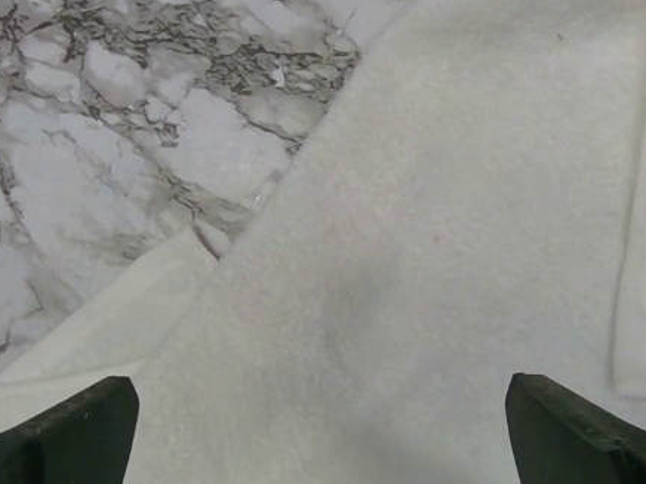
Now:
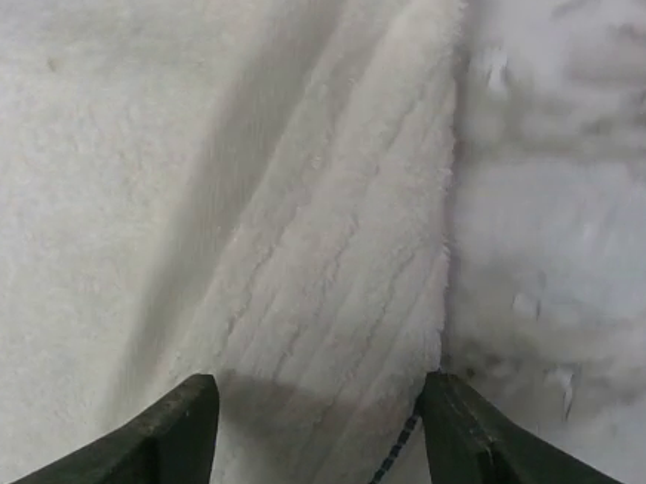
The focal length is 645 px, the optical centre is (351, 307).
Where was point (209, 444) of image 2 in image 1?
on the gripper
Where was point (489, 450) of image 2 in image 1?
on the gripper
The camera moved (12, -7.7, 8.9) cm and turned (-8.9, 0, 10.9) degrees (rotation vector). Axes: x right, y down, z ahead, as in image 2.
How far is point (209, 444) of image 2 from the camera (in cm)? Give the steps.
Match in image 1: it moves with the camera, so can't triangulate
Depth by eye ≈ 13.8 cm
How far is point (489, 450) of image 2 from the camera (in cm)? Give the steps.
Match in image 1: it moves with the camera, so can't triangulate
Depth by eye ≈ 9.6 cm
